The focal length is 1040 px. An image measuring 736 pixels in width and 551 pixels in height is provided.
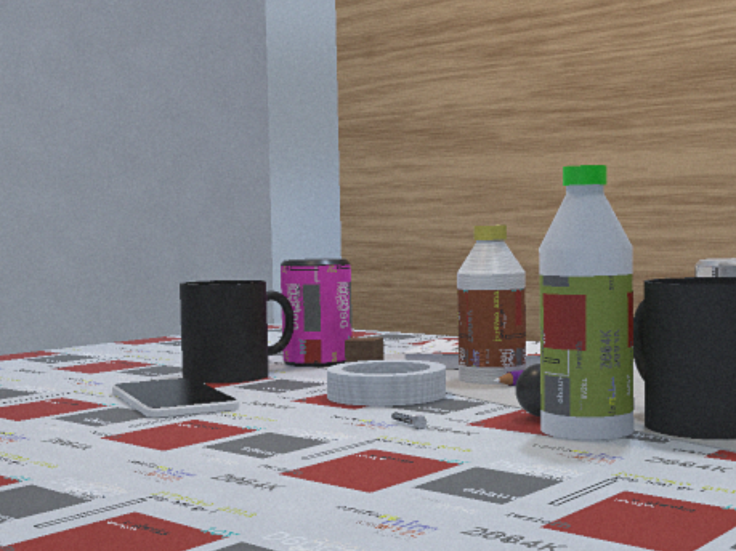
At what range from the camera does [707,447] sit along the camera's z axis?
0.660 m

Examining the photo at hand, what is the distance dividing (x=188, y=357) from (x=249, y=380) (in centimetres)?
6.2

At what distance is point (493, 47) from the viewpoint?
1488mm

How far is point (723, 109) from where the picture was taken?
126.2cm

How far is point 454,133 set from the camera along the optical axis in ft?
5.058

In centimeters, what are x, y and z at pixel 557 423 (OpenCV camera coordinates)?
(12.8, 10.0, 69.9)

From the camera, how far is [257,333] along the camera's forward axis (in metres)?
1.006

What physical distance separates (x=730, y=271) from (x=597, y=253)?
17.0 centimetres

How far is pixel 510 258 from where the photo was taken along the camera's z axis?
94.6cm

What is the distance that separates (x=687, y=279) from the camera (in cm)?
75.8

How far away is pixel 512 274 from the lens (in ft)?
3.070

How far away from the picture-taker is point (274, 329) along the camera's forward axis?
4.945 feet

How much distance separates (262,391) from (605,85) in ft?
2.274

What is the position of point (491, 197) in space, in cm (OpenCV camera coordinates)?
(17.9, -11.2, 150.3)

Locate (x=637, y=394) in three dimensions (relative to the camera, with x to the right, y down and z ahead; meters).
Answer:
(0.224, 0.100, 0.860)
